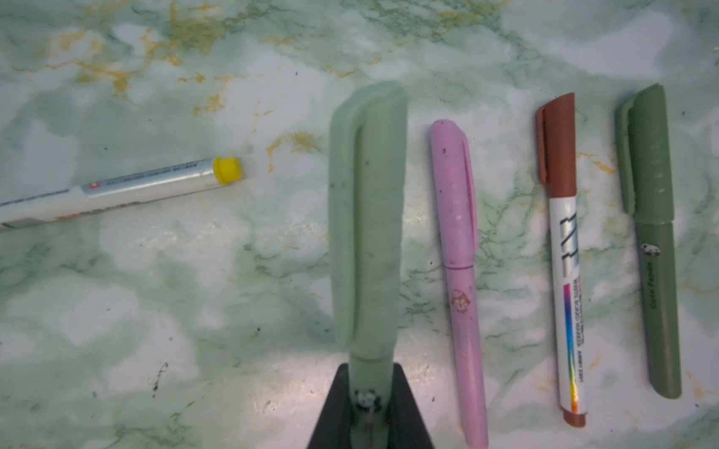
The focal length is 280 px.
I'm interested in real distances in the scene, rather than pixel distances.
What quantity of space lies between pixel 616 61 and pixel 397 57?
0.330ft

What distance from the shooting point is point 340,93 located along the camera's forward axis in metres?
0.116

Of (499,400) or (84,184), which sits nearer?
(84,184)

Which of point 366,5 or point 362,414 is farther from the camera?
point 366,5

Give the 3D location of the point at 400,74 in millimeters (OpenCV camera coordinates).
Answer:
(17, -59, 117)

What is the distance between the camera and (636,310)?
13.4 cm

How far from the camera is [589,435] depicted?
0.447ft

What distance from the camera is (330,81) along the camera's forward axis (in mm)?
115

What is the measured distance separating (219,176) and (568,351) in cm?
16.1

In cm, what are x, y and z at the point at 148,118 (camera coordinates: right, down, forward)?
(-8.2, -3.9, 11.1)

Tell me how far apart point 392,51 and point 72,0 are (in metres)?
0.122

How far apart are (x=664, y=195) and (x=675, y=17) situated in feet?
0.258

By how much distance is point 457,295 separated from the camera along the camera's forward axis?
0.115 m

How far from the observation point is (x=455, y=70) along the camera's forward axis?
119 millimetres

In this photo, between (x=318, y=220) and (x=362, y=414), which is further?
(x=318, y=220)

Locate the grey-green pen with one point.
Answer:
[366, 226]

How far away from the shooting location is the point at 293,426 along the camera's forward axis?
124 mm

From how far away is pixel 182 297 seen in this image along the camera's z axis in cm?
11.7
